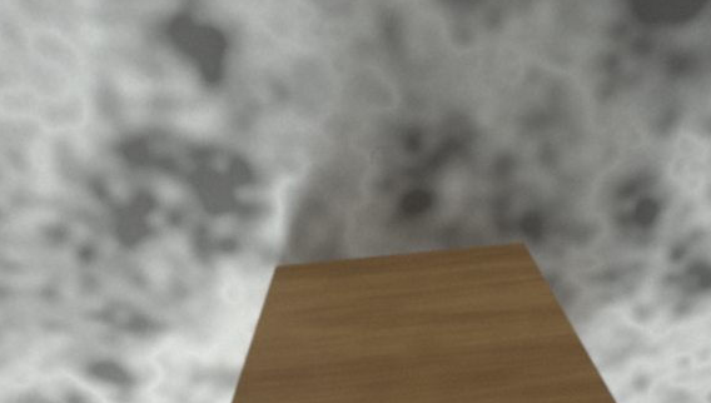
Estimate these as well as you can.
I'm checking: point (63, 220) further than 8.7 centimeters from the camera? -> yes
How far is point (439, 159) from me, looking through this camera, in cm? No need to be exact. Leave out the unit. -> 12
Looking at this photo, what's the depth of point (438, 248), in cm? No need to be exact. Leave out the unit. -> 12
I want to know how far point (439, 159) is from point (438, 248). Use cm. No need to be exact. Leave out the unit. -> 2
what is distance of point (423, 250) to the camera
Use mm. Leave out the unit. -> 124
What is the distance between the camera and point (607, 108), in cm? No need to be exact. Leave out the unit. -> 11
